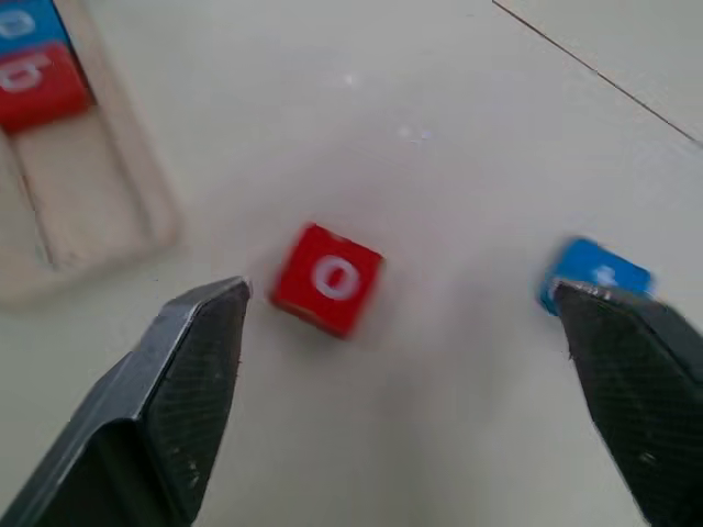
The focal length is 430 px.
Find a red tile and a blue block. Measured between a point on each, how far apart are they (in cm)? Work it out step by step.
Red tile: pixel (331, 271), depth ≈ 14.2 cm
Blue block: pixel (584, 260), depth ≈ 15.9 cm
Offset in the image plane ≈ 9.3 cm
Depth offset = 15.9 - 14.2 = 1.7 cm
Straight-line distance = √(offset in the image plane² + depth offset²) = √(9.3² + 1.7²) = 9.5 cm
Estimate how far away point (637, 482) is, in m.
0.072
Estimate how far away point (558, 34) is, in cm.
22.6
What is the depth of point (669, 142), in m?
0.203
